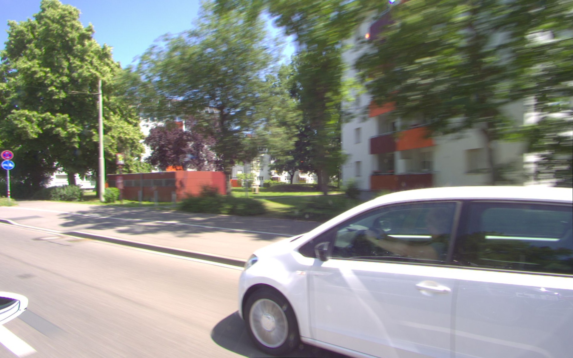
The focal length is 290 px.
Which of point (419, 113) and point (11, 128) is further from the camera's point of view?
point (11, 128)

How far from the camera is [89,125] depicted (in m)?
29.8

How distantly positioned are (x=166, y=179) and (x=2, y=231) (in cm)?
1233

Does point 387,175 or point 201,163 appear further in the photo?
point 201,163

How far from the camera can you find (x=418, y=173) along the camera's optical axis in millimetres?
18664

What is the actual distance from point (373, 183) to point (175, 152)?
25411 mm

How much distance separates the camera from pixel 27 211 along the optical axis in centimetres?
1509

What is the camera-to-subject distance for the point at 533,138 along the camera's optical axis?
8459 millimetres

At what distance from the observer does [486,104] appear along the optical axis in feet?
24.4

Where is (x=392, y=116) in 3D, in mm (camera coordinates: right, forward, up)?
(3298, 9153, 2029)

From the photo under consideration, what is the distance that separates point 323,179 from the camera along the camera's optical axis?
452 inches

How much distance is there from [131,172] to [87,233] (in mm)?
18188

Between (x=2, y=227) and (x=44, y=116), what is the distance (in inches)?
694

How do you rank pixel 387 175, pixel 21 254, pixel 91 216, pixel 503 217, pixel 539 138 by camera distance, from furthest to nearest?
1. pixel 387 175
2. pixel 91 216
3. pixel 539 138
4. pixel 21 254
5. pixel 503 217

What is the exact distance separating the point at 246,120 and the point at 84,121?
19464mm

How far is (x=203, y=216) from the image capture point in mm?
11872

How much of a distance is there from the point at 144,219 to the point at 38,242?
3872 millimetres

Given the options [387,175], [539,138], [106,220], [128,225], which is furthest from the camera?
[387,175]

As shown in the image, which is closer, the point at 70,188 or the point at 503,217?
the point at 503,217

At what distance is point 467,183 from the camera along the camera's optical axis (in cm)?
1498

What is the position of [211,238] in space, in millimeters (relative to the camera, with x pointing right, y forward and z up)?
(-1963, 7639, -1361)

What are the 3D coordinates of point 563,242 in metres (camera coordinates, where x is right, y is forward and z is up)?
(2.48, 2.63, -0.50)

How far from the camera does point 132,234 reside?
8.31m
